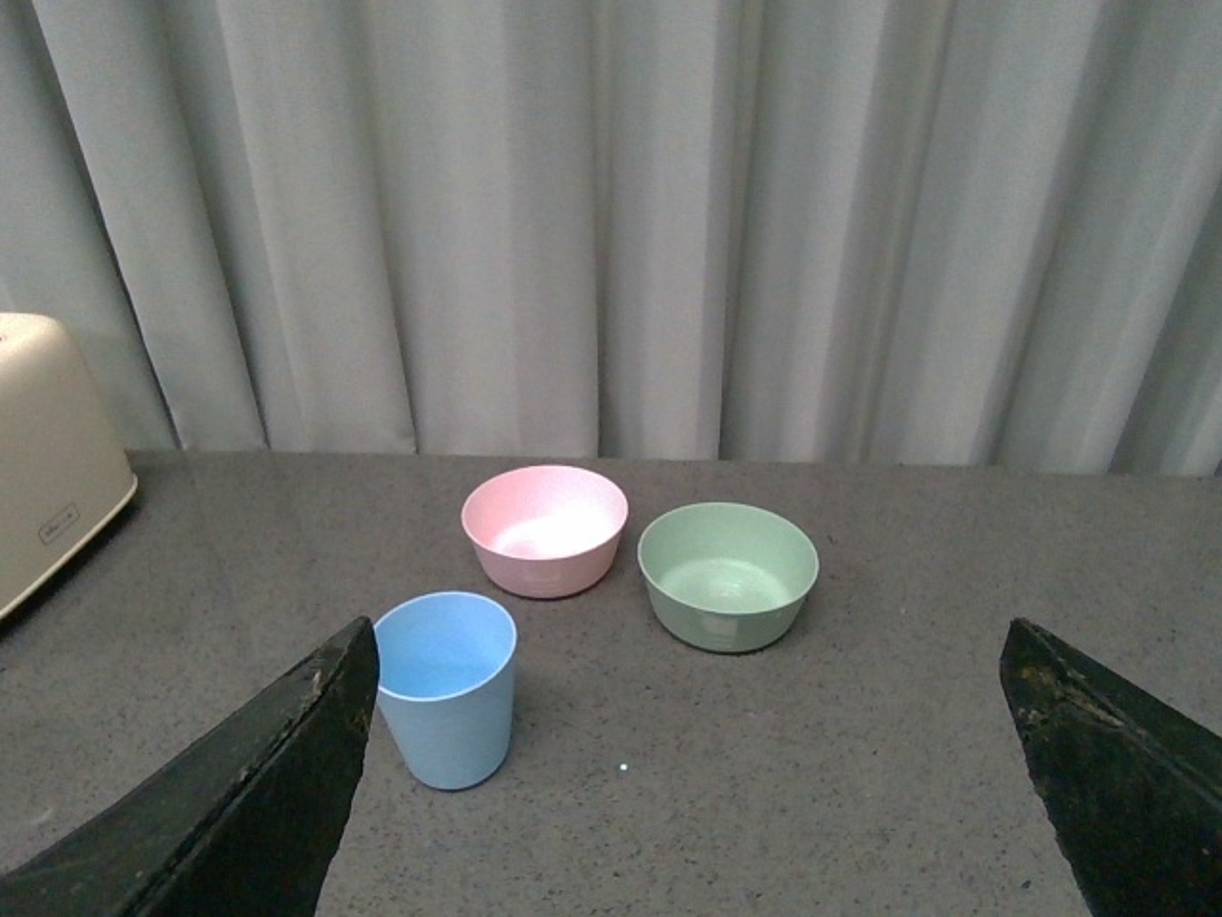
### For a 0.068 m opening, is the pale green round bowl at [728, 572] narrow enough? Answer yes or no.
no

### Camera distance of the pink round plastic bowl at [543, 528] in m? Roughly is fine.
around 0.60 m

